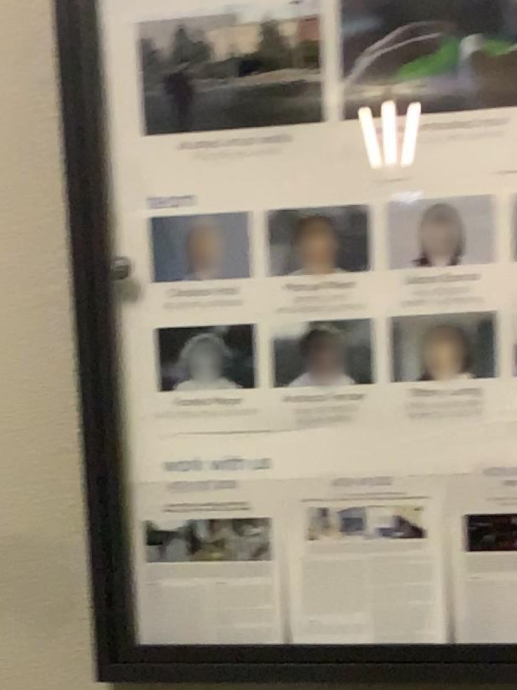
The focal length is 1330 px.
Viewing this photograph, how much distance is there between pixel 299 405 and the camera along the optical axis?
1774 mm

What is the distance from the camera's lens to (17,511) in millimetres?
1845

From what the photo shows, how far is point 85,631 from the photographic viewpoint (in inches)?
72.1

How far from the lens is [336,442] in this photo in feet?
5.80

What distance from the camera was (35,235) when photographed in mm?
1828

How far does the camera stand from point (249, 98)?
1.77m

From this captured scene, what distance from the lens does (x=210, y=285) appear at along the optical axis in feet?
5.87

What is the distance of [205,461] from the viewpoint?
1800 millimetres
